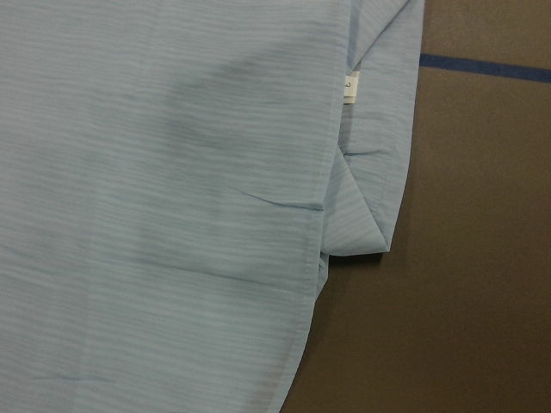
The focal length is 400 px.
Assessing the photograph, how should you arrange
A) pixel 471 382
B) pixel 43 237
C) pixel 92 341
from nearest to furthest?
pixel 471 382
pixel 92 341
pixel 43 237

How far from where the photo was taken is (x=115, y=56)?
1.002 ft

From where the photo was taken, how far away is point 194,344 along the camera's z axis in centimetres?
25.7

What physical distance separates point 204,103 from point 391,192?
0.482 feet

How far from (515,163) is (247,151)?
7.03 inches

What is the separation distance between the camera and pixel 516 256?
251 millimetres

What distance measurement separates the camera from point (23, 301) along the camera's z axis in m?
0.274

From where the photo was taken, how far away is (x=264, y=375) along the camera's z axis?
0.818 ft

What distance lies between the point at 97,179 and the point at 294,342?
0.180 m

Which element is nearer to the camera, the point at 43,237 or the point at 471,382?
the point at 471,382

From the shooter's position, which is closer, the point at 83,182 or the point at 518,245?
the point at 518,245

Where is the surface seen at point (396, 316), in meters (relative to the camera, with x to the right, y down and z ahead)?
(0.076, 0.070, 0.251)

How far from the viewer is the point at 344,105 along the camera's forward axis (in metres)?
0.280

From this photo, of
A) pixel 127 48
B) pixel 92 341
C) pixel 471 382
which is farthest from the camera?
pixel 127 48

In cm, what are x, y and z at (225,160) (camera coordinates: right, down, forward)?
(-3.6, -3.2, 28.1)

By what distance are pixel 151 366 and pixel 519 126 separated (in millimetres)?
289

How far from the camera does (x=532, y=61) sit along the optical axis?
0.273m

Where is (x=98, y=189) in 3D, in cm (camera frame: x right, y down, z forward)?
(-12.8, -1.1, 28.6)

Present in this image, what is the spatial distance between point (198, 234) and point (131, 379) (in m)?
0.101

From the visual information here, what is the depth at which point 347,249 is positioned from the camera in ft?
0.850

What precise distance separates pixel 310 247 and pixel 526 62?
0.197 m

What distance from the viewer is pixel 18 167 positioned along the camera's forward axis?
0.296m

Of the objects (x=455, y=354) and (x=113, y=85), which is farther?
(x=113, y=85)
